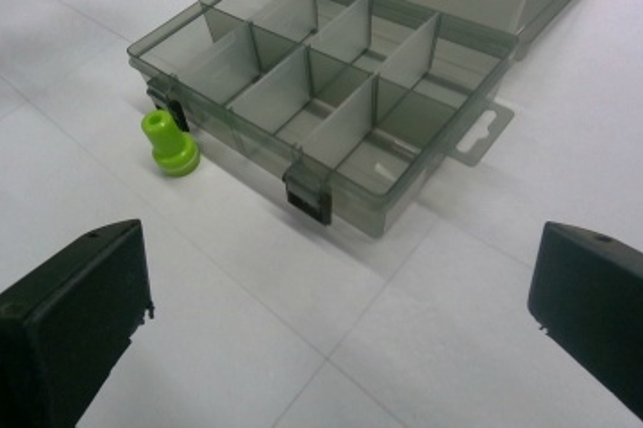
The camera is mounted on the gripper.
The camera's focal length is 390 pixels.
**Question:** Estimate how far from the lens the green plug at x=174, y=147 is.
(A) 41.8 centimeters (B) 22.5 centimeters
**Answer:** (B)

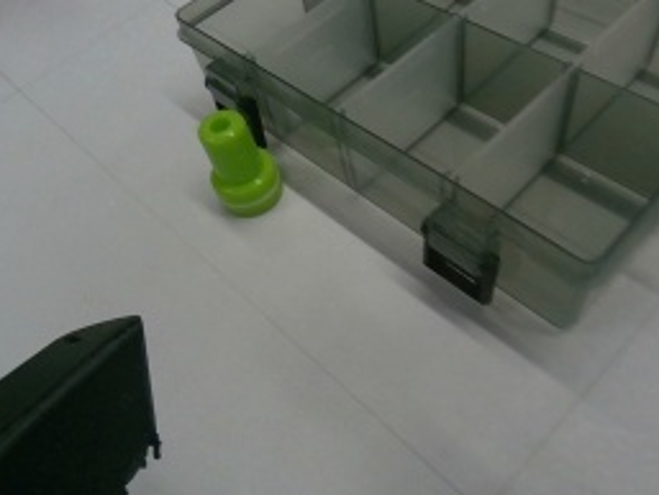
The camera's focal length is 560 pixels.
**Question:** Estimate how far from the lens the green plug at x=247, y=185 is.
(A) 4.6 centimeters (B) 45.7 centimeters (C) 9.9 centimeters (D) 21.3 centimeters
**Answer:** (D)

